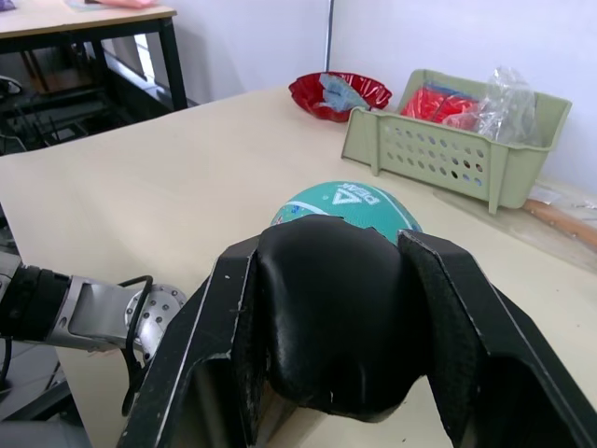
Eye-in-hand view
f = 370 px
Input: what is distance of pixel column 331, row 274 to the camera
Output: The depth of pixel column 331, row 274 is 7.4 centimetres.
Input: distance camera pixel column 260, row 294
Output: In this image, the depth of pixel column 260, row 294 is roughly 7.7 centimetres.
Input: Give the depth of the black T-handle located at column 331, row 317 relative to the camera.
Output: Seen from the camera, the black T-handle located at column 331, row 317 lies at a depth of 7.0 centimetres.
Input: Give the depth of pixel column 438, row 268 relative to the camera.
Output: Pixel column 438, row 268 lies at roughly 7.2 centimetres from the camera.
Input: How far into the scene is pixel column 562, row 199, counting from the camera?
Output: Pixel column 562, row 199 is at a depth of 57.5 centimetres.
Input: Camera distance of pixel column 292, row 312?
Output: Measured from the camera, pixel column 292, row 312 is 7.0 centimetres away.
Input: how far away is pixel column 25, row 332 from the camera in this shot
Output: Looking through the camera, pixel column 25, row 332 is about 29.5 centimetres away.
